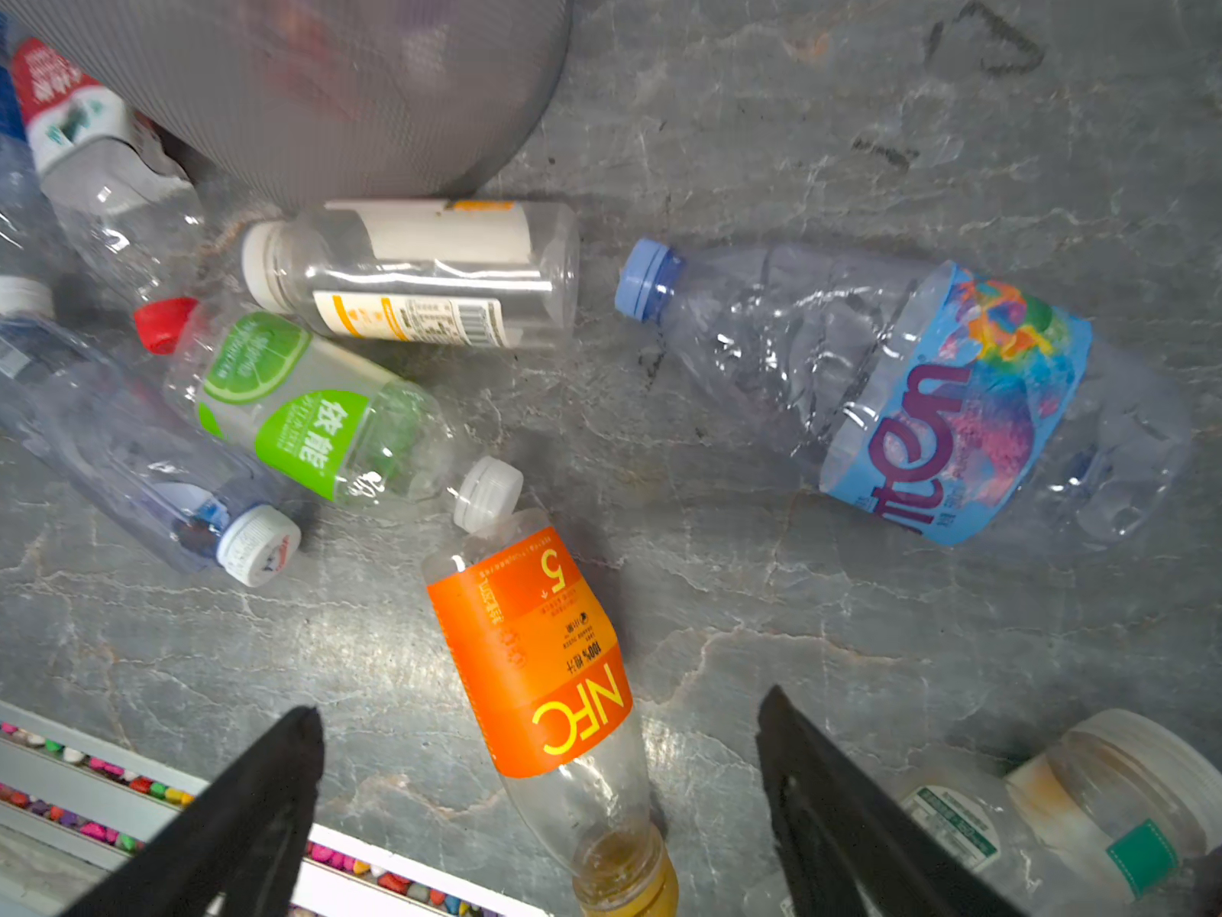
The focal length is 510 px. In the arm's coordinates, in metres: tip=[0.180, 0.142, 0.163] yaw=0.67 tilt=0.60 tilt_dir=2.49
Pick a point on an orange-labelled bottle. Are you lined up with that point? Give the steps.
Orange-labelled bottle: at (529, 650)
Where the gripper would land, going straight down: (581, 611)
Gap right in the picture: about -0.019 m
Gap up in the picture: about -0.012 m
Picture right, in the arm's axes = (cos(yaw), sin(yaw)) = (cos(0.67), sin(0.67)) = (0.784, 0.621)
Picture up, in the arm's axes = (-sin(yaw), cos(yaw)) = (-0.621, 0.784)
Move = gap right * picture right + gap up * picture up = -0.019 * (0.784, 0.621) + (-0.012) * (-0.621, 0.784) = (-0.007, -0.021) m
Goal = tip + move = (0.180, 0.142) + (-0.007, -0.021) = (0.173, 0.121) m
Length of the move = sqrt((-0.007)^2 + (-0.021)^2) = 0.022 m
Lined up (within 0.02 m)? 0.022 >= 0.02, so no
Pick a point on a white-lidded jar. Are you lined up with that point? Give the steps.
White-lidded jar: at (1133, 785)
Where the gripper would land, going straight down: (581, 611)
Gap right in the picture: about 0.188 m
Gap up in the picture: about -0.054 m
Picture right, in the arm's axes = (cos(yaw), sin(yaw)) = (cos(0.67), sin(0.67)) = (0.784, 0.621)
Picture up, in the arm's axes = (-sin(yaw), cos(yaw)) = (-0.621, 0.784)
Move = gap right * picture right + gap up * picture up = 0.188 * (0.784, 0.621) + (-0.054) * (-0.621, 0.784) = (0.181, 0.074) m
Goal = tip + move = (0.180, 0.142) + (0.181, 0.074) = (0.361, 0.216) m
Length of the move = sqrt(0.181^2 + 0.074^2) = 0.196 m
Lined up (within 0.02 m)? 0.196 >= 0.02, so no
